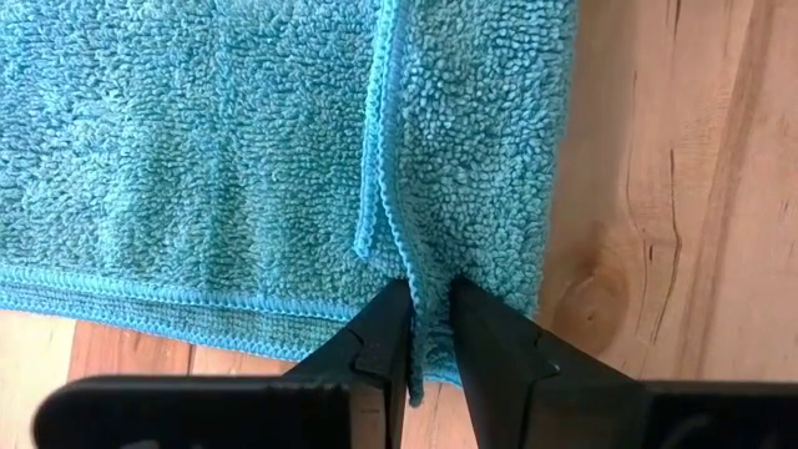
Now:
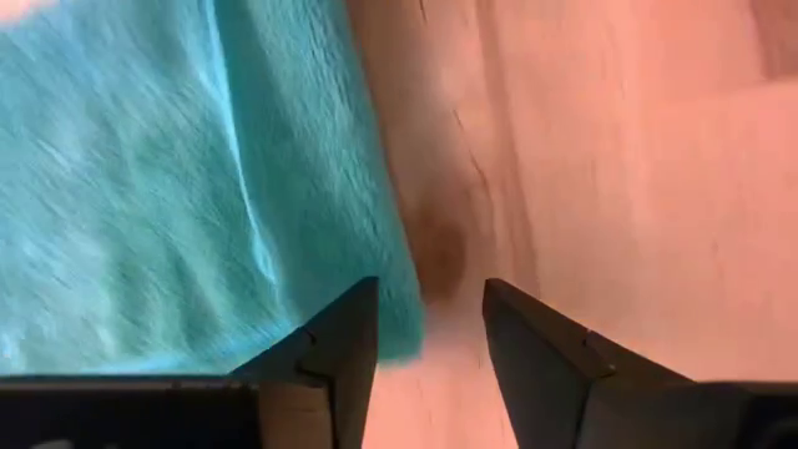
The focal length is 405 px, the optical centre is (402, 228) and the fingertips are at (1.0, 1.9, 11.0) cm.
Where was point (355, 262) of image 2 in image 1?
[480, 273]
